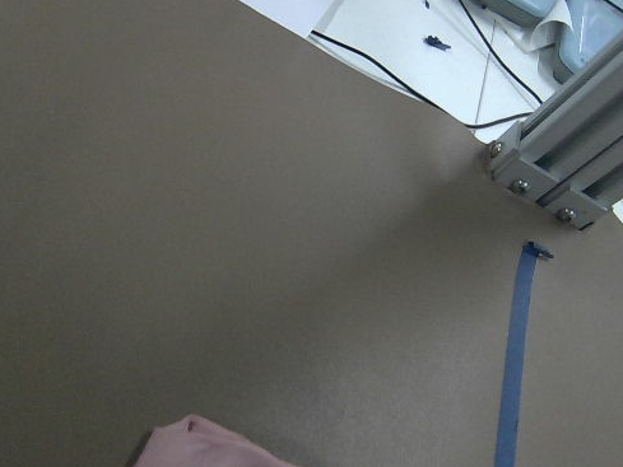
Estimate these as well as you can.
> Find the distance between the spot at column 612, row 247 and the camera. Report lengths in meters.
Roughly 0.354 meters from the viewpoint.
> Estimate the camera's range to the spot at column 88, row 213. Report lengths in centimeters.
About 22.8 centimeters from the camera.
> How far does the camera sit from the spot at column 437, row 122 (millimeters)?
Somewhere near 347 millimeters.
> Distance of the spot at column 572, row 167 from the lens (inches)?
About 12.3 inches.
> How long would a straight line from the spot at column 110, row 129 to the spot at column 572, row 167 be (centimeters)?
I get 23.2 centimeters.
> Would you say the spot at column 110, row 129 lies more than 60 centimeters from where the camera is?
No
